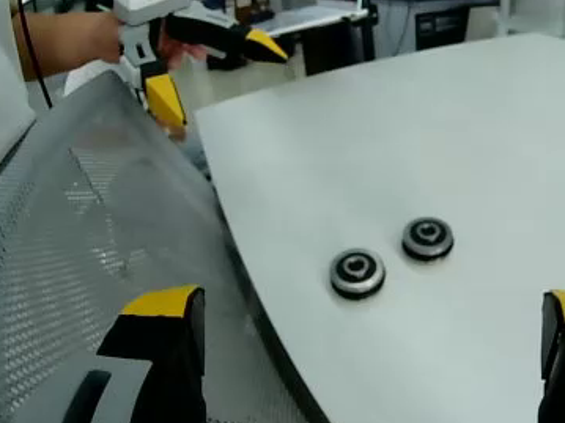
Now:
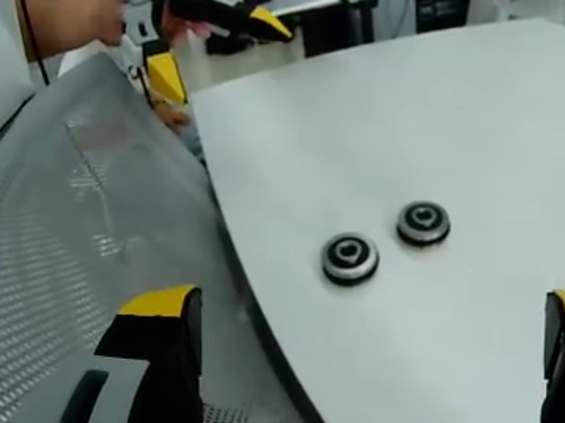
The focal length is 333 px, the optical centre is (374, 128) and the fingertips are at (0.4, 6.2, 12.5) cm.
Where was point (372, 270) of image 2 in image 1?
[379, 285]
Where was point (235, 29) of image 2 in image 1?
[231, 50]
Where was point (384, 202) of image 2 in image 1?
[388, 218]
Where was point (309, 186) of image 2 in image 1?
[314, 203]
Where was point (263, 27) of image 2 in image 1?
[259, 49]
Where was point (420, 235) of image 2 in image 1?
[425, 249]
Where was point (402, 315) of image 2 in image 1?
[407, 329]
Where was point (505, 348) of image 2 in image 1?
[508, 357]
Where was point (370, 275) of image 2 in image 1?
[377, 290]
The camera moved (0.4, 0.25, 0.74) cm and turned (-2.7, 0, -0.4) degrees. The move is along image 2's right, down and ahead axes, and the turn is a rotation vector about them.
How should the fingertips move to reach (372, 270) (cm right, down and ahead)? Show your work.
Match in image 1: (379, 285)
Lens distortion: too large to triangulate
Estimated depth ≈ 22.7 cm
Right of the camera ≈ -0.1 cm
Down from the camera ≈ 10.4 cm
From the fingertips = (right, down, depth) − fingertips = (-0.1, 10.4, 22.7) − (0.4, 6.2, 12.5) = (-0.5, 4.2, 10.2) cm
Between the fingers? no
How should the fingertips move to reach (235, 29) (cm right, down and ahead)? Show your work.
Match in image 1: (231, 50)
Lens distortion: too large to triangulate
Estimated depth ≈ 28.9 cm
Right of the camera ≈ -13.3 cm
Down from the camera ≈ -9.5 cm
From the fingertips = (right, down, depth) − fingertips = (-13.3, -9.5, 28.9) − (0.4, 6.2, 12.5) = (-13.7, -15.7, 16.4) cm
Between the fingers? no
